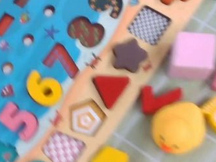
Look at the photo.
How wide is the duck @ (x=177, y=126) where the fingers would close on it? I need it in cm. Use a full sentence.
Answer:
The width of the duck @ (x=177, y=126) is 4.9 centimetres.
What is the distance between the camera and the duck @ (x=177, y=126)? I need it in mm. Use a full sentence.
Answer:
Along the camera's viewing axis, the duck @ (x=177, y=126) is 352 millimetres out.
